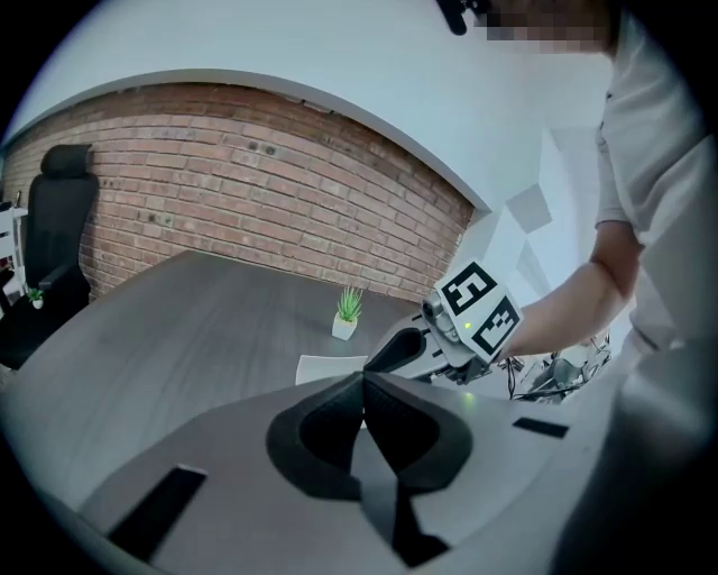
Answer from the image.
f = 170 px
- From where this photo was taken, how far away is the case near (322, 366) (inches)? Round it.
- Estimated at 10 inches.
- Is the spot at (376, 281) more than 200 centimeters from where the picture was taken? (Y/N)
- N
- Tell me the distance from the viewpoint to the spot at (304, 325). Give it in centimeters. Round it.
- About 39 centimeters.
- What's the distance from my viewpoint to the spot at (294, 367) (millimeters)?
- I'd estimate 265 millimeters.
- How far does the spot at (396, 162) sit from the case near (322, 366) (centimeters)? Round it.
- They're about 83 centimeters apart.
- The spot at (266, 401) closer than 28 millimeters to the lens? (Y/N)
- N
